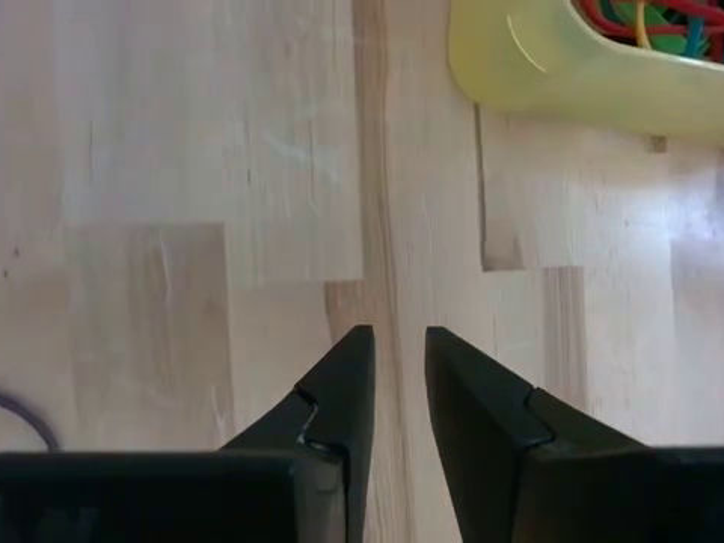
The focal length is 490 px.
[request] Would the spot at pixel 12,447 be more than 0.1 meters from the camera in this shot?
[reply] yep
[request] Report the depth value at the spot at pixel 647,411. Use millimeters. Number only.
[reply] 195
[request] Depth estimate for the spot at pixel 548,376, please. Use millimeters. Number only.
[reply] 182
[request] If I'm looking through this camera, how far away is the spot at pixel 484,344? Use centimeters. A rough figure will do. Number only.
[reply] 17
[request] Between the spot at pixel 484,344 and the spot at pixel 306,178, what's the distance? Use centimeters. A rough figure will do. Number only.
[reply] 8
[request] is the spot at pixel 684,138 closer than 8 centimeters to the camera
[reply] nope
